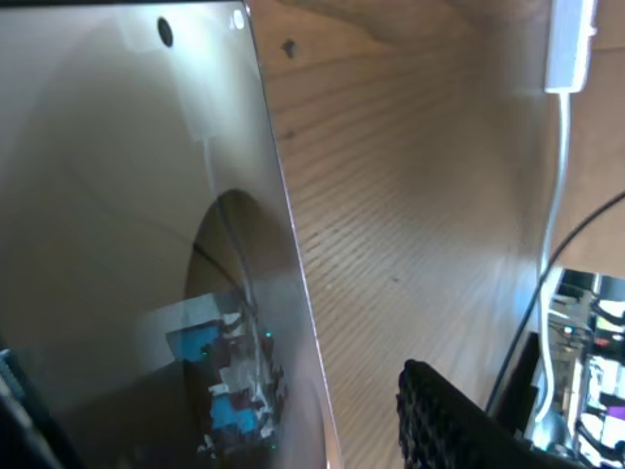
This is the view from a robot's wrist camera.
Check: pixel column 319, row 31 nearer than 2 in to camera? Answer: No.
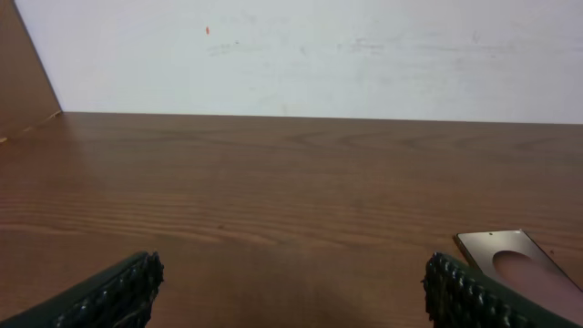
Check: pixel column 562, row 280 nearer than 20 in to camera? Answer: Yes.
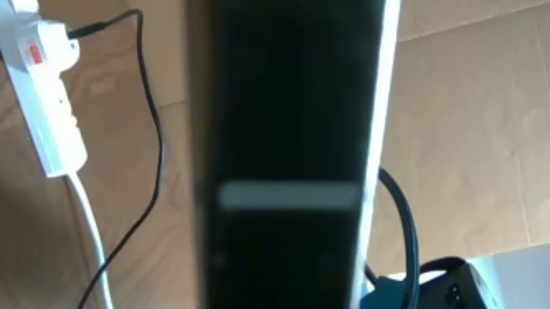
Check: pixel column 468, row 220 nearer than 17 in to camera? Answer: No.
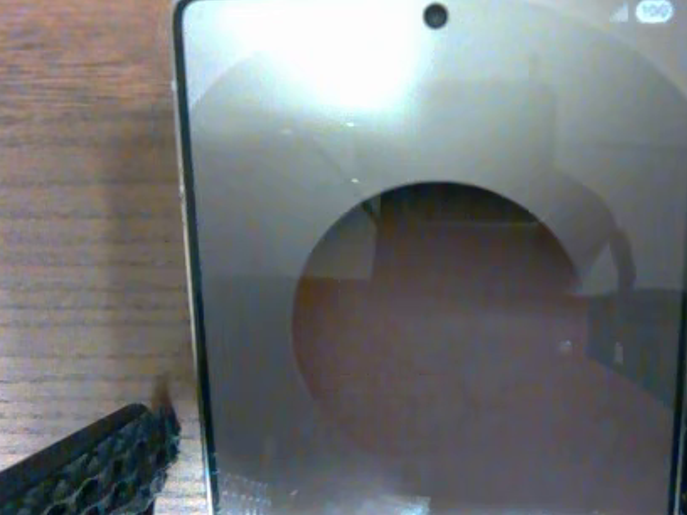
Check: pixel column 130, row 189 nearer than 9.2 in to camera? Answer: Yes.
